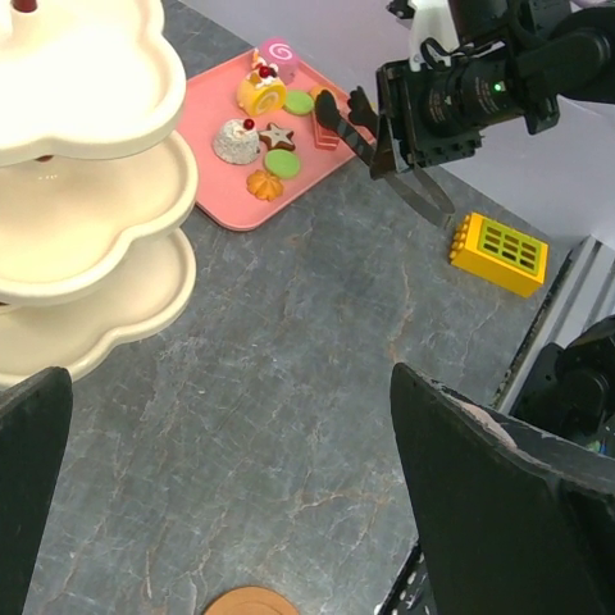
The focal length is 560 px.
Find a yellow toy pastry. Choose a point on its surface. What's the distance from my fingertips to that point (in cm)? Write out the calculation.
Where the fingertips would meet: pixel (228, 378), depth ≈ 14.9 cm
Yellow toy pastry: pixel (262, 90), depth ≈ 68.5 cm
Ahead = object depth - fingertip depth = 68.5 - 14.9 = 53.6 cm
Right of the fingertips ≈ 3.5 cm
Down from the fingertips ≈ -29.0 cm
Total distance = √(ahead² + right² + down²) = √(53.6² + 3.5² + (-29.0)²) = 61.0 cm
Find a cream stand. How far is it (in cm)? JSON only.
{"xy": [44, 250], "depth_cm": 39.9}
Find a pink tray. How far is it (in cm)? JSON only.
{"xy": [228, 204], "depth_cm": 62.4}
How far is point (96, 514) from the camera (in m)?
0.433
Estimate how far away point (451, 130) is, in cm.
48.6
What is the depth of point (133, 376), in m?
0.500
